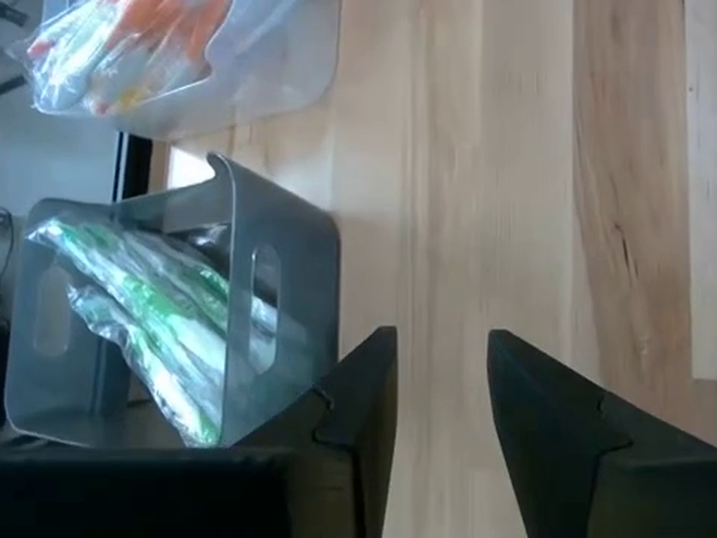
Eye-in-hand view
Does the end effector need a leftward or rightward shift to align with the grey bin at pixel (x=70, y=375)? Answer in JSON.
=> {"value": "left"}
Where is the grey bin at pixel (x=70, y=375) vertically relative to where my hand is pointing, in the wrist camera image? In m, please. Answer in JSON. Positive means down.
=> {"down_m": 0.116}
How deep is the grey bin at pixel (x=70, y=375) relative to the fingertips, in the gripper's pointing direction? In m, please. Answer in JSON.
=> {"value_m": 0.177}
